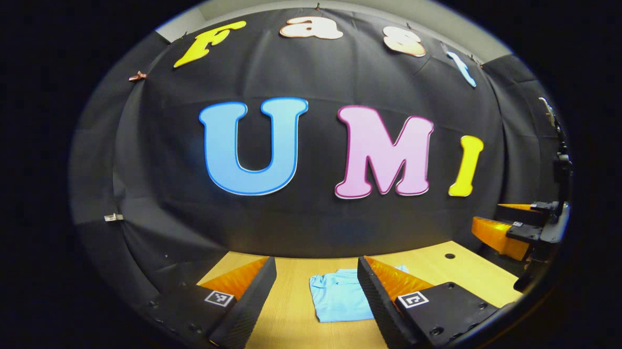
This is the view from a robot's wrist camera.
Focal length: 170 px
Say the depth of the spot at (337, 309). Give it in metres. roughly 0.31 metres
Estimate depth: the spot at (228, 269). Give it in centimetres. roughly 48 centimetres
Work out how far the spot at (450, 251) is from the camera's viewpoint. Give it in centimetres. roughly 50 centimetres
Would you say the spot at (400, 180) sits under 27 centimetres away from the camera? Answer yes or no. no
